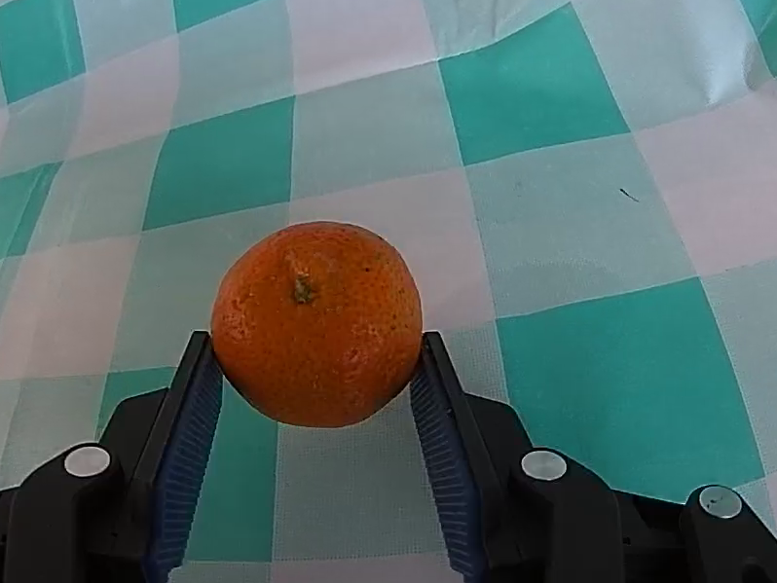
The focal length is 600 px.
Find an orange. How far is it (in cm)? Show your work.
Pixel: (314, 328)
Edges: (210, 324), (422, 324)
Apparent size = 422 - 210 = 212 px
Physical size ≈ 4.0 cm
Distance = focal length · physical size / apparent size = 600 · 4.0 / 212 = 11.3 cm
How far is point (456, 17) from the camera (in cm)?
22.5
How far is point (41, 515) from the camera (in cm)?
6.5
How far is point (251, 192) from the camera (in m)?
0.206
